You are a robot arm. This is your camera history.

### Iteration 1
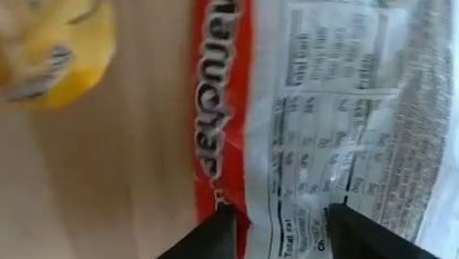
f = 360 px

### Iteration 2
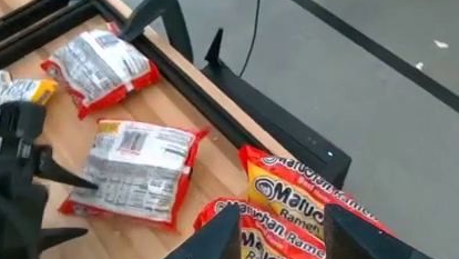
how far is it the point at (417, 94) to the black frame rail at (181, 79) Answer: ~128.0 centimetres
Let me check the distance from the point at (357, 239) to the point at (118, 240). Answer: ~35.0 centimetres

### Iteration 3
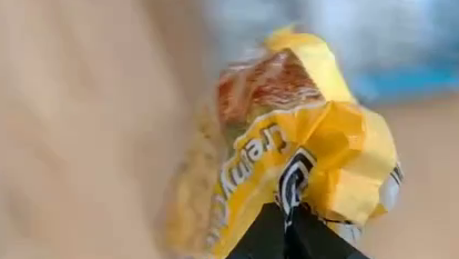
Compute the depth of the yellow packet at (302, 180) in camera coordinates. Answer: ~10.1 centimetres

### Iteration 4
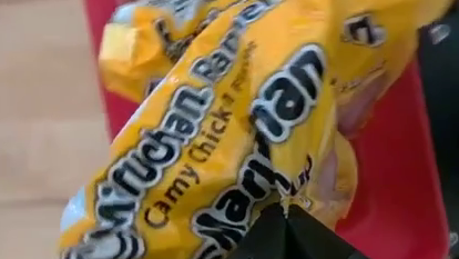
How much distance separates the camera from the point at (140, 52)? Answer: ~11.8 centimetres

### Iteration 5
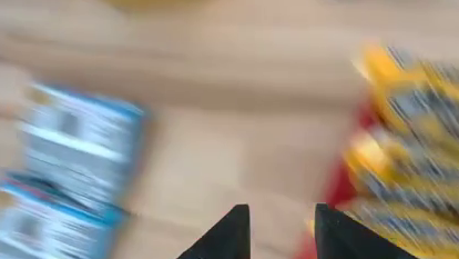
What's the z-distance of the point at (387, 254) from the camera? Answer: ~6.8 centimetres
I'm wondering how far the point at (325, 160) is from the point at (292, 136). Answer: ~3.7 centimetres
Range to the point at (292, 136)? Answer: ~32.2 centimetres

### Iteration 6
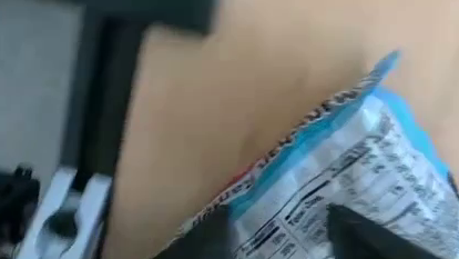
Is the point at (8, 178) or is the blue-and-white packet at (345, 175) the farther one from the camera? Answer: the point at (8, 178)
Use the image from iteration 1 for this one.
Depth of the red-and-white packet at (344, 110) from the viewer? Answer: ~9.0 centimetres
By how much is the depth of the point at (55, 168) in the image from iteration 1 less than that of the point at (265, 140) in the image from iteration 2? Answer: 32.5 centimetres
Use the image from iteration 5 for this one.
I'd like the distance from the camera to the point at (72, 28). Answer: ~41.7 centimetres
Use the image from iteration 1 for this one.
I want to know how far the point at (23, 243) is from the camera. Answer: ~9.6 centimetres
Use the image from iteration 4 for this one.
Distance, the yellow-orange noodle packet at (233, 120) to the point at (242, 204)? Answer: ~2.4 centimetres
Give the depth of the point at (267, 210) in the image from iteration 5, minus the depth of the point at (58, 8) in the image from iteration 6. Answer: 22.5 centimetres
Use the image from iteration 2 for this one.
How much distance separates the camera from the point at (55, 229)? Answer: ~35.2 centimetres
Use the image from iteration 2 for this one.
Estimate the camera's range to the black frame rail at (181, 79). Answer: ~47.6 centimetres
